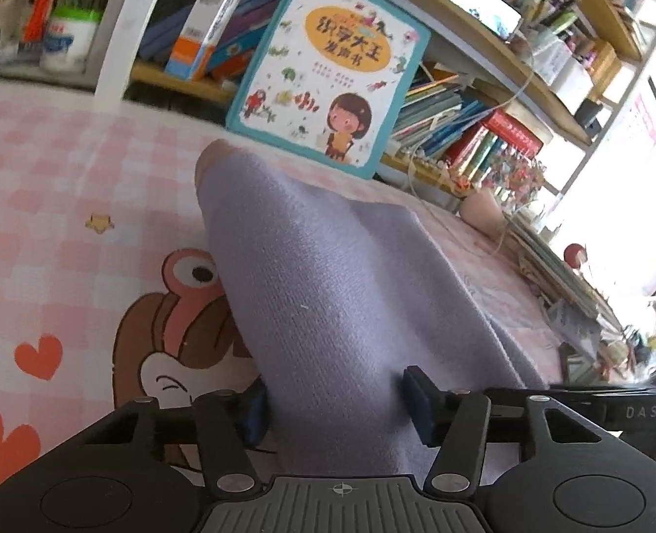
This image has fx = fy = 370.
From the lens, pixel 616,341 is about 47.7 centimetres away.
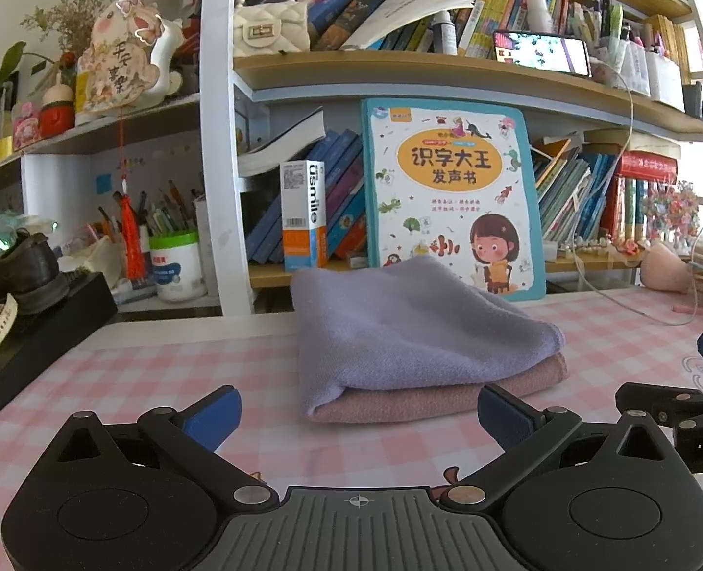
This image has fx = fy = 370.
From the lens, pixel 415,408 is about 22.0 centimetres away.
